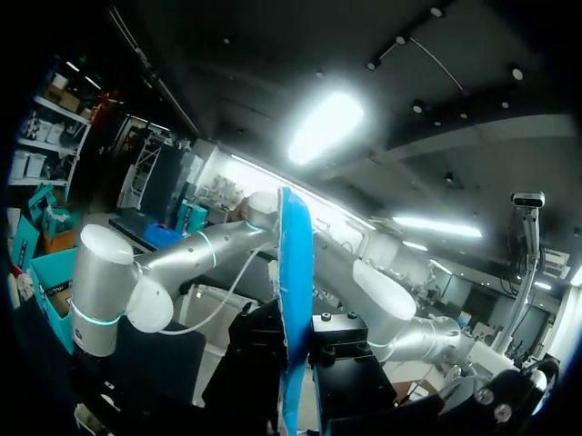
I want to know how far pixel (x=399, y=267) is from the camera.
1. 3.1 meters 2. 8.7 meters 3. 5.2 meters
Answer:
3. 5.2 meters
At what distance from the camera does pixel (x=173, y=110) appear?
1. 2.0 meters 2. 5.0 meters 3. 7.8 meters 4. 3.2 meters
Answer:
4. 3.2 meters
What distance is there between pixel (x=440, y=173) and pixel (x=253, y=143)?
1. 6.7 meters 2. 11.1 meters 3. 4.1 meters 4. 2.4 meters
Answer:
3. 4.1 meters
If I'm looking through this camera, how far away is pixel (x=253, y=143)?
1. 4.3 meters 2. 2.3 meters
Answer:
1. 4.3 meters
